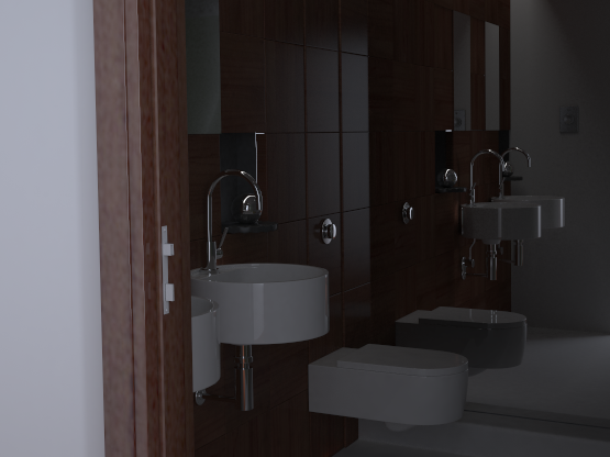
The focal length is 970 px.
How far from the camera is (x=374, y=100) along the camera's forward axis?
162 inches

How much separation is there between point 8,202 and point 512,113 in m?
2.64

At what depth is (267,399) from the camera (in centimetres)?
337

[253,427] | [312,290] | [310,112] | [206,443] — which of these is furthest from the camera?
[310,112]

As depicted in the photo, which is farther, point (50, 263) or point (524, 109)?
point (524, 109)

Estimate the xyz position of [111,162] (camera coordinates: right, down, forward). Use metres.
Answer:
(-0.29, -0.10, 1.47)

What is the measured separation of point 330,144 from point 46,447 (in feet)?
7.62

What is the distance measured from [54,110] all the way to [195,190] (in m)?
1.33

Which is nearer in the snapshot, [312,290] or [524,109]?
[312,290]

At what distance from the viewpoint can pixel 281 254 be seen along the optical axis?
3.44 meters

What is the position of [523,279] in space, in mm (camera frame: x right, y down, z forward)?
(851, 198, 3931)

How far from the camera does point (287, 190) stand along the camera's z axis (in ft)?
11.4

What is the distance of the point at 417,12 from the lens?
4.01 metres

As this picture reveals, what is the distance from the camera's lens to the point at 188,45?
2829 mm

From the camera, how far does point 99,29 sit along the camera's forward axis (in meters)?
1.46

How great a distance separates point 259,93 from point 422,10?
1060 mm

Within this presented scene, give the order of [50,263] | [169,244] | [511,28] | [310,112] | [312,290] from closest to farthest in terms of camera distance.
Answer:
[169,244]
[50,263]
[312,290]
[310,112]
[511,28]

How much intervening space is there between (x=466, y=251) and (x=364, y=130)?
0.64m

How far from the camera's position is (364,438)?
4.10 m

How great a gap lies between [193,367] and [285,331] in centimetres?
55

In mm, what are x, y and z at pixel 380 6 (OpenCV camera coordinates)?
(313, -925, 4068)

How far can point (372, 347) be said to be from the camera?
12.6 ft
